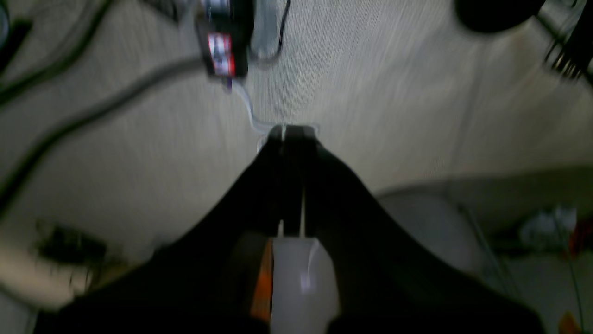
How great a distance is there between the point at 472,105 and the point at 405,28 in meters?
0.152

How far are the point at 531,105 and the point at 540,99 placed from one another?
0.011 m

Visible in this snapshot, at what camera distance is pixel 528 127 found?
1.193ft

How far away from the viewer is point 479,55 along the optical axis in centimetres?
29.0

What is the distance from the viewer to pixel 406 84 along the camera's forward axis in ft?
1.039

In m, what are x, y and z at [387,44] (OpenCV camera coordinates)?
(0.100, -0.136, 0.282)

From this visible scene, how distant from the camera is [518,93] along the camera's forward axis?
324mm

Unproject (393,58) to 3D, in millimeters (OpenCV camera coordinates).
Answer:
(111, -126, 293)

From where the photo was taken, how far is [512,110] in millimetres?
343

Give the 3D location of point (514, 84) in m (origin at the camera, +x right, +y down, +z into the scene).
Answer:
(0.272, -0.104, 0.315)

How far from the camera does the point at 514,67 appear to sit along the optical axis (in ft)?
0.982

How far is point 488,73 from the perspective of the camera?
30.6 cm

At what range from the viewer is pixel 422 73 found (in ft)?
1.001

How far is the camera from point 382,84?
12.48 inches
